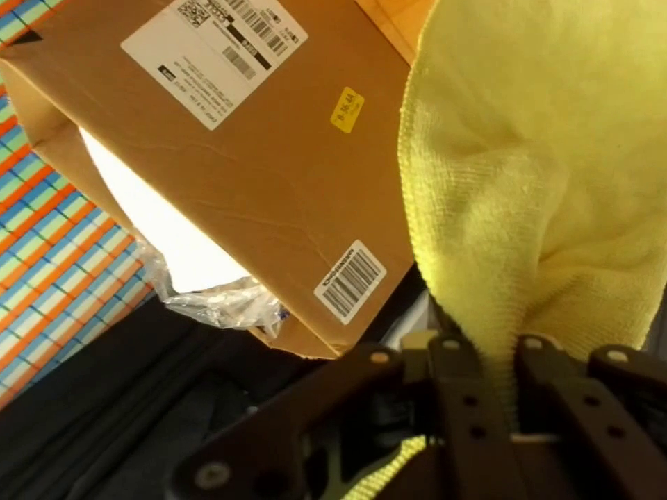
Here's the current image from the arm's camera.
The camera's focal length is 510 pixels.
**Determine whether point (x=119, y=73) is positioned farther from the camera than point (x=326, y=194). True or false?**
False.

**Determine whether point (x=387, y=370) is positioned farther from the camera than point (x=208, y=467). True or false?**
True.

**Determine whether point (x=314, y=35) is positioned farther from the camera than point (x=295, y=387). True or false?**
True.

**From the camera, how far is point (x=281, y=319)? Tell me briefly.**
67.0cm, roughly.

